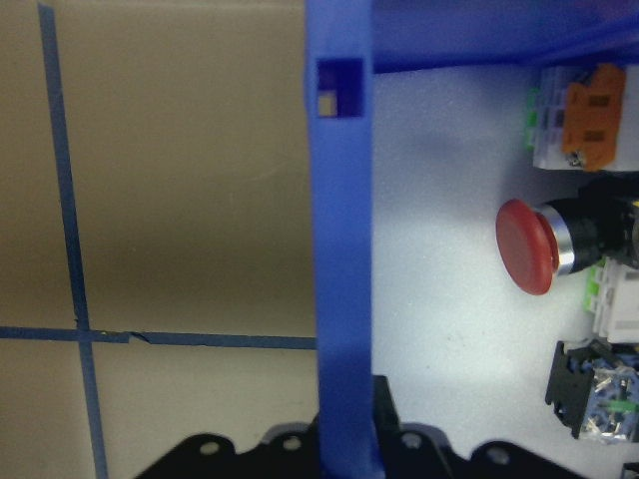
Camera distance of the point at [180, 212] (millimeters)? 328 mm
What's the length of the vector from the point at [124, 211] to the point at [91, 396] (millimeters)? 156 mm
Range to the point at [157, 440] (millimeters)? 376 mm
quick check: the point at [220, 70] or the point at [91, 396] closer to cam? the point at [220, 70]
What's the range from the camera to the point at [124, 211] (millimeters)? 329 mm
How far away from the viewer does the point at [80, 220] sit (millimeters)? 331 mm
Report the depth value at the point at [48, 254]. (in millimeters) 338 mm
